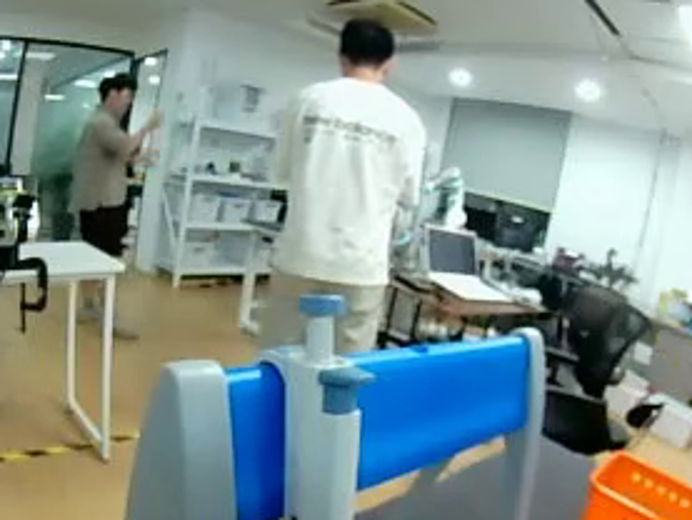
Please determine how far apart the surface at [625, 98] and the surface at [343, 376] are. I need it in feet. That's roughly 16.4 feet.
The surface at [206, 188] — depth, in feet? Somewhere near 15.2 feet.
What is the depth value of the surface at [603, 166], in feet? 16.8 feet, roughly.
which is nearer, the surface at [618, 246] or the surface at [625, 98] That would be the surface at [625, 98].
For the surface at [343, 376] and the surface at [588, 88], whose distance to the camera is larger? That would be the surface at [588, 88].
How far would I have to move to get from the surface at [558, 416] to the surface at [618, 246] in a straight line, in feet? It comes to 13.1 feet.
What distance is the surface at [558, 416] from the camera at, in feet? 5.4 feet or so.
